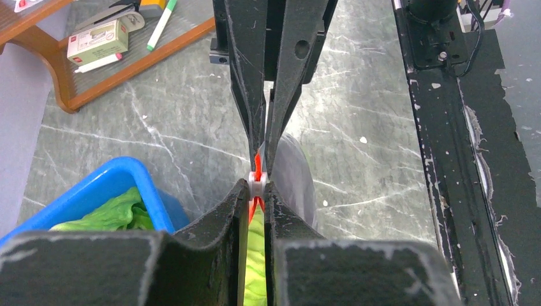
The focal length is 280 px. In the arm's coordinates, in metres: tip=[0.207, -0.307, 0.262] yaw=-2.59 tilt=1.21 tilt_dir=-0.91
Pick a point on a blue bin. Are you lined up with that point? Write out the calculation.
Blue bin: at (122, 173)
Where the gripper would land if lowered vertically: (313, 222)
Offset right in the picture ≈ -0.221 m
Offset up in the picture ≈ 0.051 m
Picture right, in the arm's axes = (cos(yaw), sin(yaw)) = (cos(-2.59), sin(-2.59)) = (-0.852, -0.524)
Picture up, in the arm's axes = (-sin(yaw), cos(yaw)) = (0.524, -0.852)
Move = offset right * picture right + offset up * picture up = -0.221 * (-0.852, -0.524) + 0.051 * (0.524, -0.852) = (0.215, 0.072) m
Goal = tip + move = (0.207, -0.307) + (0.215, 0.072) = (0.422, -0.235) m
Distance to move = sqrt(0.215^2 + 0.072^2) = 0.227 m
Lined up (within 0.02 m)? 0.227 >= 0.02, so no
